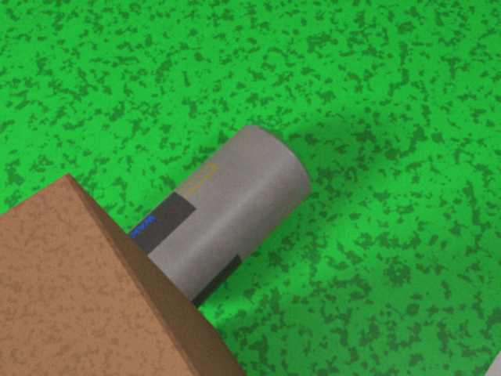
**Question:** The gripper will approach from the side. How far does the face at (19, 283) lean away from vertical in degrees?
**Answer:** Roughly 90 degrees

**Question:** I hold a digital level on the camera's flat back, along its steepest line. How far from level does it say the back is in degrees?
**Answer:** Roughly 23 degrees

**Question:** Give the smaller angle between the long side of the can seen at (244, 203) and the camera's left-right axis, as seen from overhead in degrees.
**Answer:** Roughly 46 degrees

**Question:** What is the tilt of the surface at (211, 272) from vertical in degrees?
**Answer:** Roughly 32 degrees

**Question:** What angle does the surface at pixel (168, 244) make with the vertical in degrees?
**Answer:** Roughly 87 degrees

